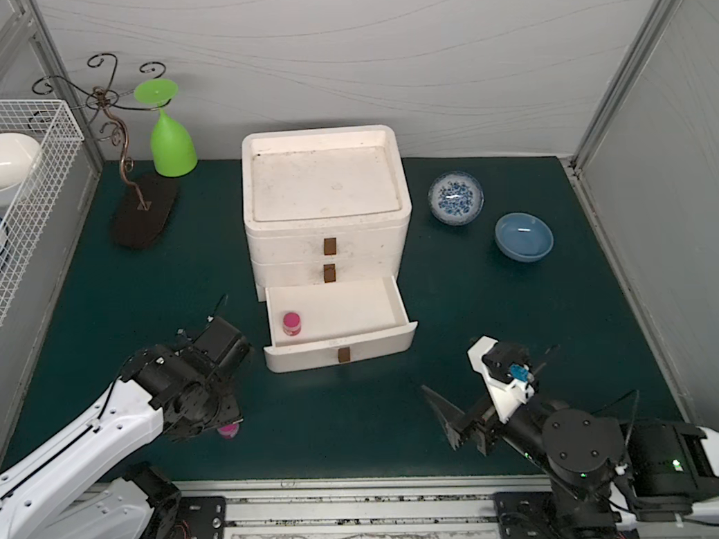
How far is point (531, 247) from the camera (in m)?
1.061
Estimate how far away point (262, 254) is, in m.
0.849
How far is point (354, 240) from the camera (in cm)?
83.9
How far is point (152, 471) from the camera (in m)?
0.681
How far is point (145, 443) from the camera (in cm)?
53.9
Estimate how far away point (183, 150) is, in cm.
94.7
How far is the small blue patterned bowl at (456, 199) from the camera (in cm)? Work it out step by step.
Real size ≈ 12.2 cm
Opposite edges: (437, 179), (476, 219)
Apparent size = √((476 - 437)² + (219 - 179)²) = 56 px
Focal length ≈ 510 px
Depth = focal length × real size / apparent size = 510 × 12.2 / 56 = 111.1 cm
